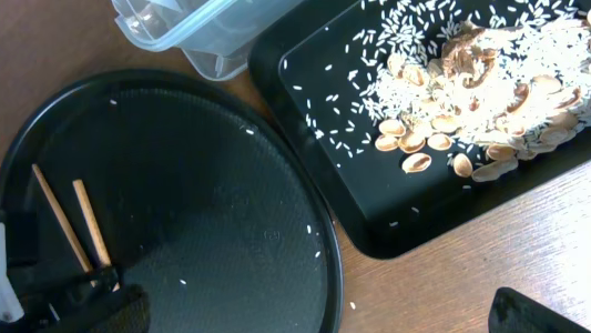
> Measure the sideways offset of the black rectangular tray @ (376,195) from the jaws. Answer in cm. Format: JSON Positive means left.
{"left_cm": -4.7}
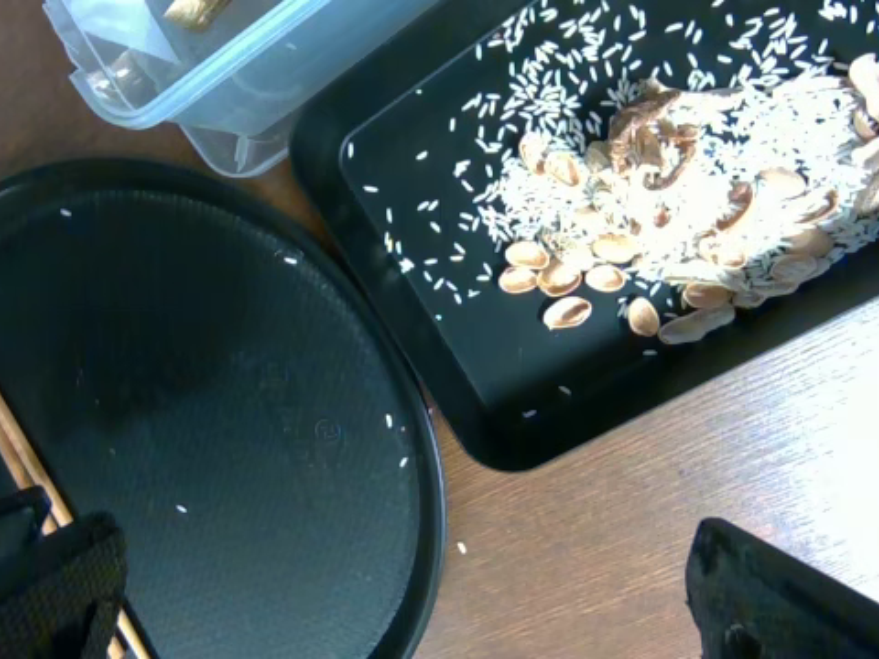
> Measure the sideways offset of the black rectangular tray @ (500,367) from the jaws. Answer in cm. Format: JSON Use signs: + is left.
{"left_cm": -4.7}
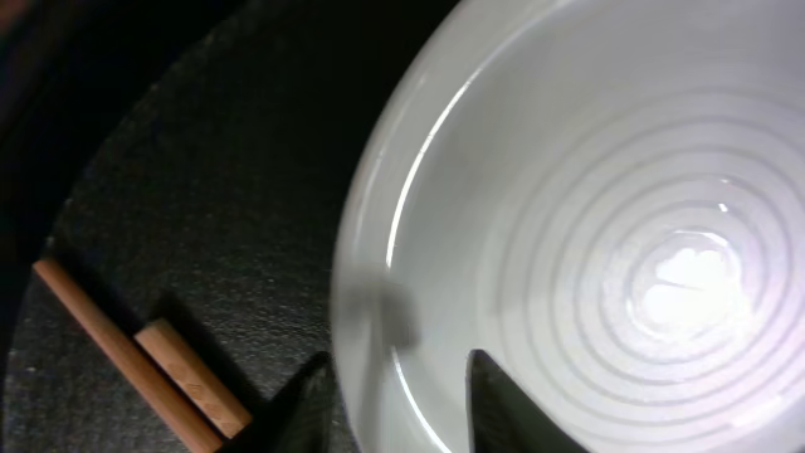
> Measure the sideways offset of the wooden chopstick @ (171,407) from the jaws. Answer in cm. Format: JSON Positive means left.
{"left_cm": 6.2}
